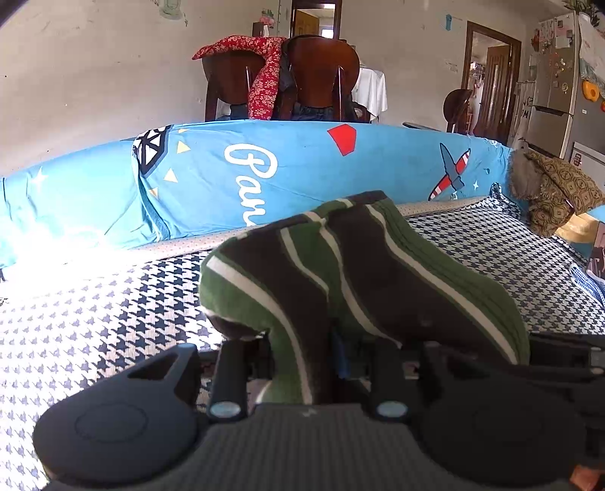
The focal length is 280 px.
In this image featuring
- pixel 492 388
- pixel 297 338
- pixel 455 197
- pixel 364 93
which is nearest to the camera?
pixel 492 388

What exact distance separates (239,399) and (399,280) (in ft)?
0.40

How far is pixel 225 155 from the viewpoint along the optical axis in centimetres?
39.5

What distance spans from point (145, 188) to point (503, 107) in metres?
4.42

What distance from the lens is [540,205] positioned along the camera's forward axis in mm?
510

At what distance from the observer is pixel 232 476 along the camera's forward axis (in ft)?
0.13

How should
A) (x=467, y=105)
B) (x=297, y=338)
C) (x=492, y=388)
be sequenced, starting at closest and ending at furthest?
(x=492, y=388), (x=297, y=338), (x=467, y=105)

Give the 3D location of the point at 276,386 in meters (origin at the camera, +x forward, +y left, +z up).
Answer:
(0.104, 0.012, -0.050)

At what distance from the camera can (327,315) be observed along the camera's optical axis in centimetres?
13.6

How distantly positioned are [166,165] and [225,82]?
110.2cm

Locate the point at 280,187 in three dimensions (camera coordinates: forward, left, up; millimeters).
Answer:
(447, 46, 119)

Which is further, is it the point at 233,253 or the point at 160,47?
the point at 160,47

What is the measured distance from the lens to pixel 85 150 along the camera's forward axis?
0.31 m

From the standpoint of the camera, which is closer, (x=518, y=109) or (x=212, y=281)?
(x=212, y=281)

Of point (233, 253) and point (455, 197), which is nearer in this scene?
point (233, 253)

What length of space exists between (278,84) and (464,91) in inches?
58.32

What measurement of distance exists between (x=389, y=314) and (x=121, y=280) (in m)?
0.35

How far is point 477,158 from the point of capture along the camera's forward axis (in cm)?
62.0

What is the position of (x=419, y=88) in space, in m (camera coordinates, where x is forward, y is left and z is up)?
(2.948, -1.444, 2.237)

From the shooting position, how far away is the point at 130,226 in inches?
14.27

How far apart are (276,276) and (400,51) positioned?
3949 mm

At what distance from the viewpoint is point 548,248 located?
483 millimetres

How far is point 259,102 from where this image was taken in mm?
1034
